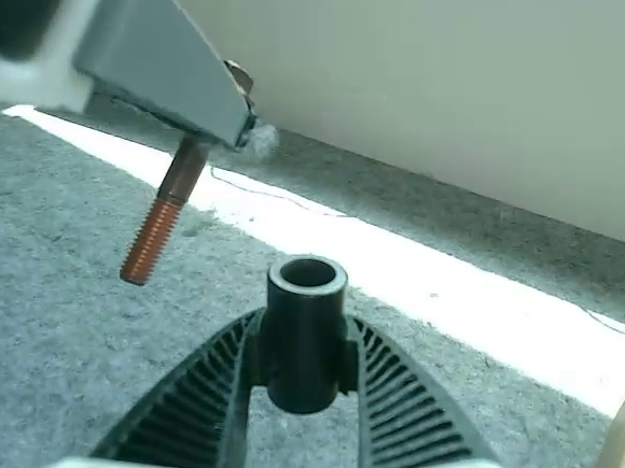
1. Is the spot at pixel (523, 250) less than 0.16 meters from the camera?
no
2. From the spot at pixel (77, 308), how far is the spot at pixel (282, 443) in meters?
0.158
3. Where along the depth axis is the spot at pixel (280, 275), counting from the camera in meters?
0.110
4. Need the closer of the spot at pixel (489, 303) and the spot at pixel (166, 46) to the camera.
spot at pixel (166, 46)
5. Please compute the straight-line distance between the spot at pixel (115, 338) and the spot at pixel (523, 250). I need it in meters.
0.313
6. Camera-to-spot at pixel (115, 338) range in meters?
0.288
